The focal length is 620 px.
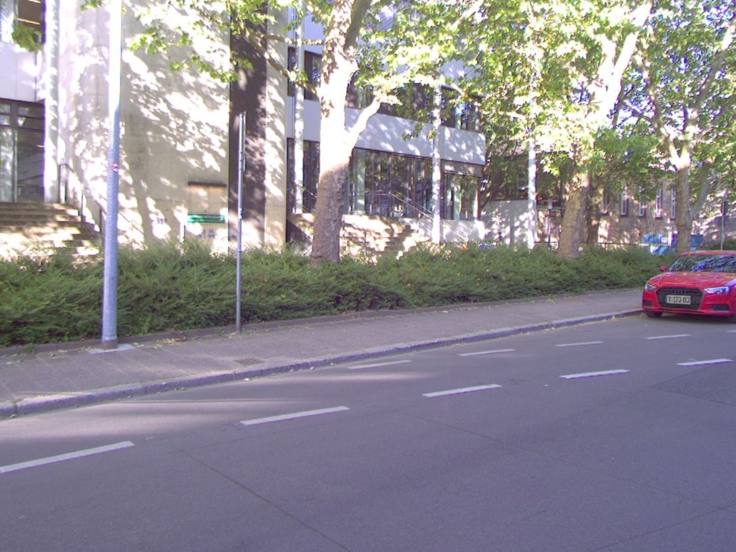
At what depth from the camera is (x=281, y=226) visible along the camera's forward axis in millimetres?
19731

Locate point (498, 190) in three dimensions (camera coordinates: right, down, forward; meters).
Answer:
(10.48, -6.64, 50.11)

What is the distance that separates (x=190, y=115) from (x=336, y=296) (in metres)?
8.82

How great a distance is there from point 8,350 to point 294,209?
47.0 feet

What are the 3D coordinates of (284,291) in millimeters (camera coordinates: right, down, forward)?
(-1397, 257, 10277)

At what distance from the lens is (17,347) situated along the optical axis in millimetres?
7229

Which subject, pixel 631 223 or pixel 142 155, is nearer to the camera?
pixel 142 155

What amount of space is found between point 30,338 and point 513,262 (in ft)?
35.9

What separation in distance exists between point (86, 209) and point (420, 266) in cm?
913

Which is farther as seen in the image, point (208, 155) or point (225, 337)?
point (208, 155)

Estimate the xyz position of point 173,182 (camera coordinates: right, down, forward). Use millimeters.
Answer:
(-5502, -2551, 16933)

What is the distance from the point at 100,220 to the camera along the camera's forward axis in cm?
1393

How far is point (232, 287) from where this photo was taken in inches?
375

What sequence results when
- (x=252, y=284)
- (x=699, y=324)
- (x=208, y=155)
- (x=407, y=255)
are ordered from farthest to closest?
(x=208, y=155), (x=407, y=255), (x=699, y=324), (x=252, y=284)

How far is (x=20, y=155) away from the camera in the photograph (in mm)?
20302

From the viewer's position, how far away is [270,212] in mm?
19311

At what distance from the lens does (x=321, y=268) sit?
11202 mm

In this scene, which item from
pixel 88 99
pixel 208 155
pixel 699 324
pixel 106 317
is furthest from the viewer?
pixel 208 155

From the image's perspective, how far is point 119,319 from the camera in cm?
828

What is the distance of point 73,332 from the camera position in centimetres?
784

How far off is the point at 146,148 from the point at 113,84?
923 centimetres

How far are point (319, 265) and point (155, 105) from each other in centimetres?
852
